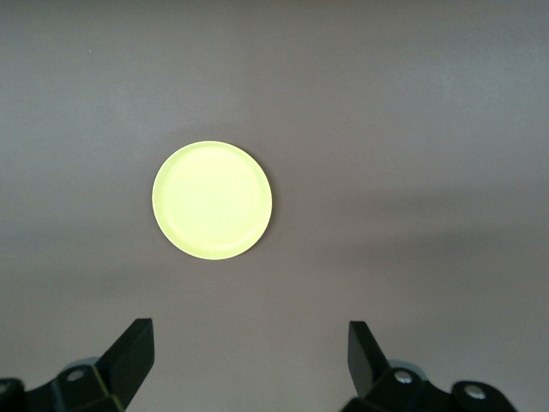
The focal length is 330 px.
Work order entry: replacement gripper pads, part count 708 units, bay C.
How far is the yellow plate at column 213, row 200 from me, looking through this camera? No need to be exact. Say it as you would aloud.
five hundred twenty-nine millimetres
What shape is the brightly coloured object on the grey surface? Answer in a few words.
Round, like a disc
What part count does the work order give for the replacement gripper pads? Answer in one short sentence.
The work order gives a part count of 708 units.
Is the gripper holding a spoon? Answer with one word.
No
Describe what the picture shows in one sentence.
A round, pale yellow-green disc that looks like a plate lies on a plain grey surface, with two black gripper fingers reaching in from the bottom edge.
